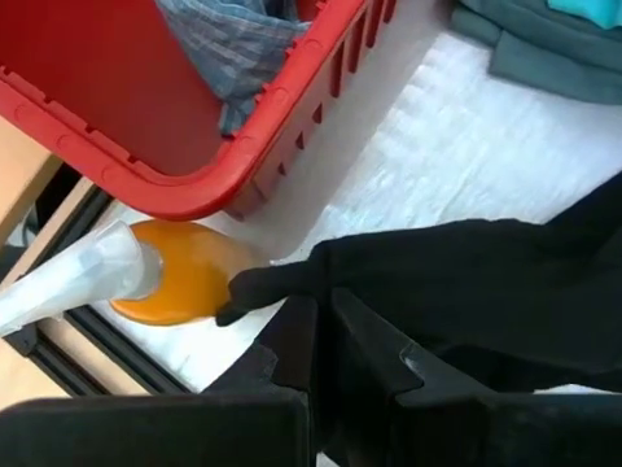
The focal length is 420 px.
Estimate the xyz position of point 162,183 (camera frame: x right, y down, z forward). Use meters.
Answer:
(-0.081, -0.027, 0.224)

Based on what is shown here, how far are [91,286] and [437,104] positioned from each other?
1.259 feet

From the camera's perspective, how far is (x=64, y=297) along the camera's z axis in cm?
18.0

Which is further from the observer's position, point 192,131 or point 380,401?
point 192,131

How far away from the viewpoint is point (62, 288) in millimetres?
177

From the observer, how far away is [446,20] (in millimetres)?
456

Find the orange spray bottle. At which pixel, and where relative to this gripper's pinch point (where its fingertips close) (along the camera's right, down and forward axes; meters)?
[170,271], offset (-0.088, 0.003, 0.138)

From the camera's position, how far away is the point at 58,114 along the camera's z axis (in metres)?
0.232

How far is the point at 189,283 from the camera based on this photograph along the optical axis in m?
0.262

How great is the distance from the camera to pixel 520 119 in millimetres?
443

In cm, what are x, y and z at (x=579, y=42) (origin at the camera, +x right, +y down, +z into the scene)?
(24.3, -17.3, 39.5)

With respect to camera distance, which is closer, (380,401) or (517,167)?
(380,401)

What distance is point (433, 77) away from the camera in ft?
1.479

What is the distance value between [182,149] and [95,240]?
26.0 centimetres

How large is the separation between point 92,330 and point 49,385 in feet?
0.259

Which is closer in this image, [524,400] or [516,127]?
[524,400]

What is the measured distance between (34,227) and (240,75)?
299 mm

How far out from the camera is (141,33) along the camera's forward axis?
0.443 meters
